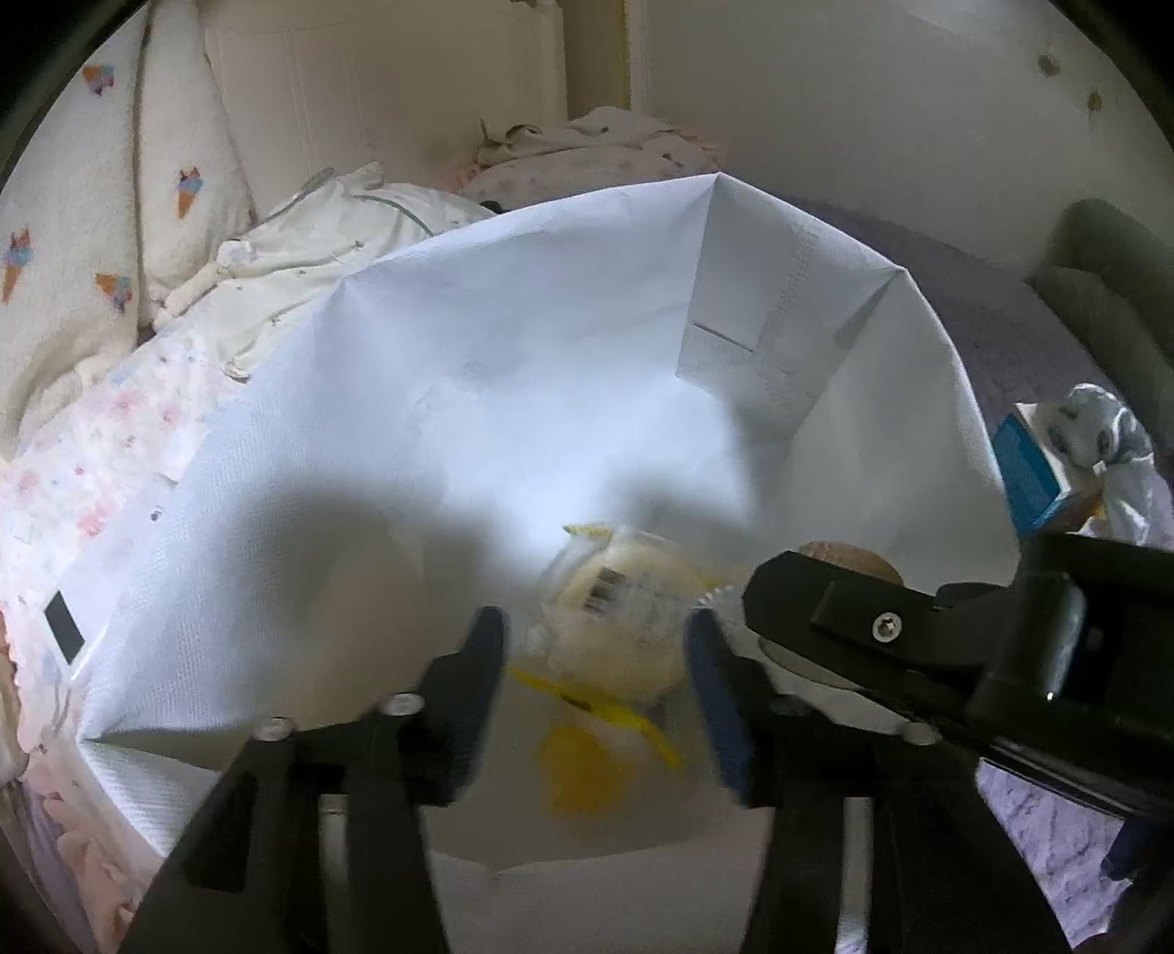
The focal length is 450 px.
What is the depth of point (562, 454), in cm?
26.6
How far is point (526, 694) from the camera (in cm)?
20.5
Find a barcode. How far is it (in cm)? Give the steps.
Pixel: (609, 581)
Edges: (592, 613), (614, 570)
Size in pixels = √((614 - 592)² + (613 - 570)²) = 48 px
Actual size ≈ 2.1 cm
Depth = focal length · actual size / size in pixels = 450 · 2.1 / 48 = 19.7 cm
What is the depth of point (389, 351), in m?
0.182
